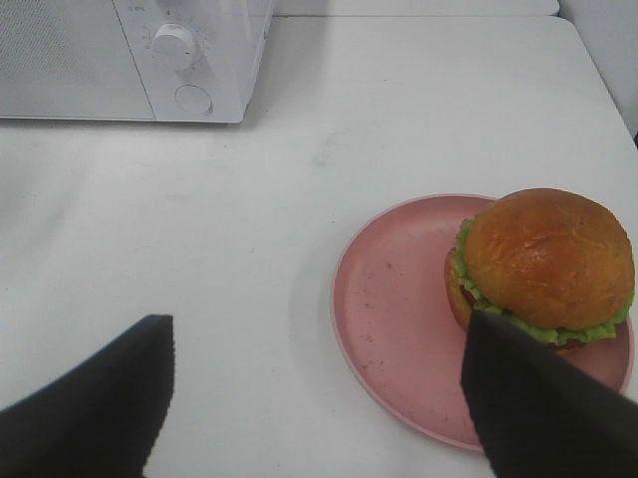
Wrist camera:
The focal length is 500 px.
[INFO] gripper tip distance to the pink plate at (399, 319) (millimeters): 276
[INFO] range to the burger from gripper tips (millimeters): 218
